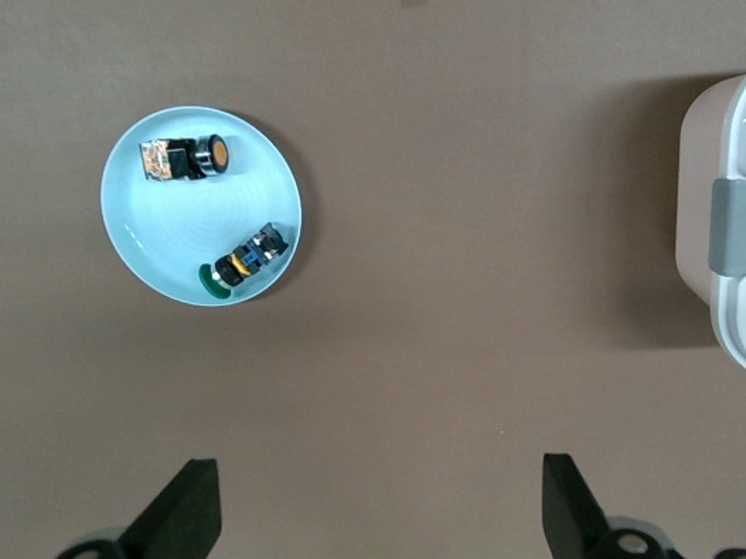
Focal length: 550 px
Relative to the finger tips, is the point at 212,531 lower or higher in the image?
lower

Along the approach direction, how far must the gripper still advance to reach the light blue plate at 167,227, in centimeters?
36.0 cm

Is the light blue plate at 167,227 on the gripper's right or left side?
left

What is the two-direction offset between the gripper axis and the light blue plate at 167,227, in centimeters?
left by 22.9 cm, then up by 6.3 cm

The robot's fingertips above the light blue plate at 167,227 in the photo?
no

